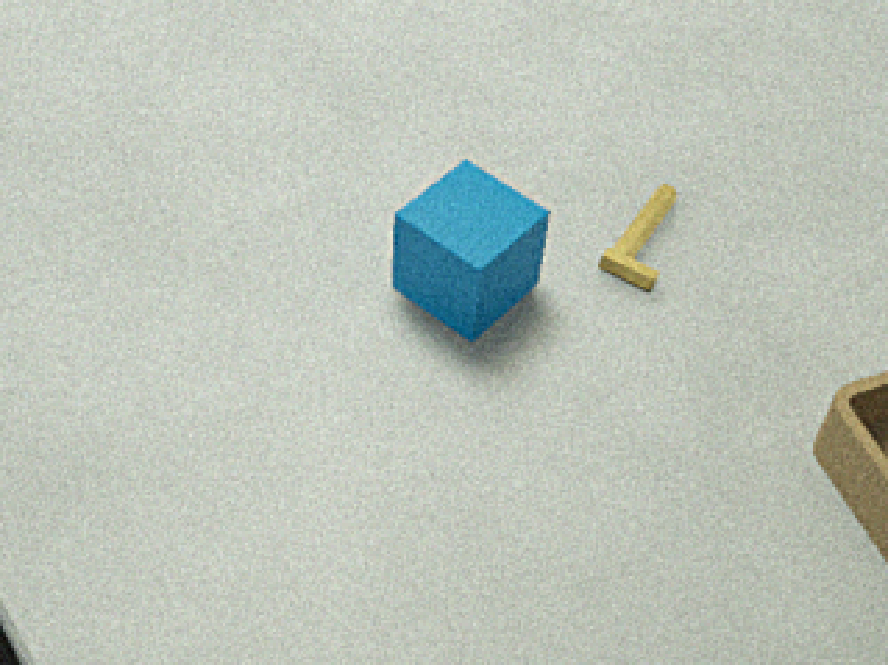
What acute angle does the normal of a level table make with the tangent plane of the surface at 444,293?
0°.
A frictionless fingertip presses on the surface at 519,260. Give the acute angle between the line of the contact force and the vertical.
89°.
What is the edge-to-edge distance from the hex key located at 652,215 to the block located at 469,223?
2.4 cm.
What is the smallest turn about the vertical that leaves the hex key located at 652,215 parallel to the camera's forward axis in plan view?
28°.
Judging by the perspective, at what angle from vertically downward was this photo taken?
40°.
